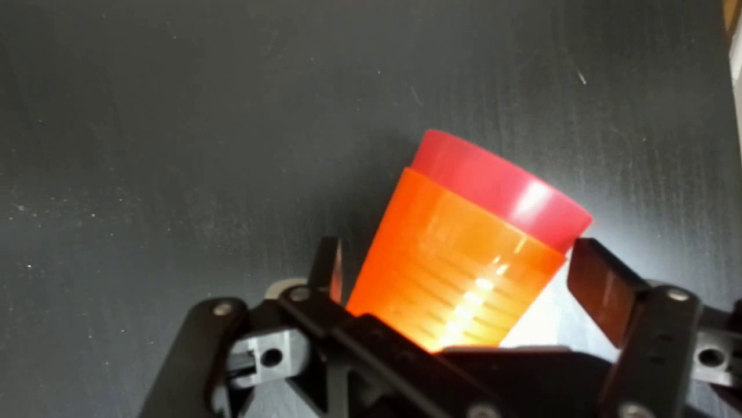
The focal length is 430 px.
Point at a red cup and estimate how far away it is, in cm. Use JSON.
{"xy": [509, 191], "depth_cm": 13.7}
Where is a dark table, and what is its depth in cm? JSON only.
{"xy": [174, 145], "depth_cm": 21.7}
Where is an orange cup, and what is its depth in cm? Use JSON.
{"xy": [458, 255], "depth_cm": 14.1}
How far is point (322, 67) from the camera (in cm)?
21.9
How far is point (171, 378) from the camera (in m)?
0.09
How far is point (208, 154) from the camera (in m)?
0.22
